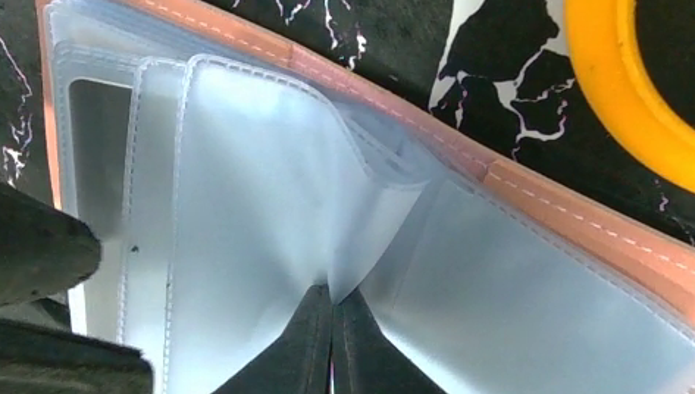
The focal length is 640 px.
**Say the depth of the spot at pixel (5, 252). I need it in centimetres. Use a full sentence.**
From the lens, the spot at pixel (5, 252) is about 11.6 centimetres away.

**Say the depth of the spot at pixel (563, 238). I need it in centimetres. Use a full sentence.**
From the lens, the spot at pixel (563, 238) is about 11.6 centimetres away.

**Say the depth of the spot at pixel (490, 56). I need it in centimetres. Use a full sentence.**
From the lens, the spot at pixel (490, 56) is about 10.7 centimetres away.

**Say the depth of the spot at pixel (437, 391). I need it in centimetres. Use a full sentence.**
From the lens, the spot at pixel (437, 391) is about 8.4 centimetres away.

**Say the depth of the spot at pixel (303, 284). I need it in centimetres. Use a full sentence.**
From the lens, the spot at pixel (303, 284) is about 14.1 centimetres away.

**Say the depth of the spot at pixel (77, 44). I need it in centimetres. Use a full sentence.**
From the lens, the spot at pixel (77, 44) is about 13.5 centimetres away.

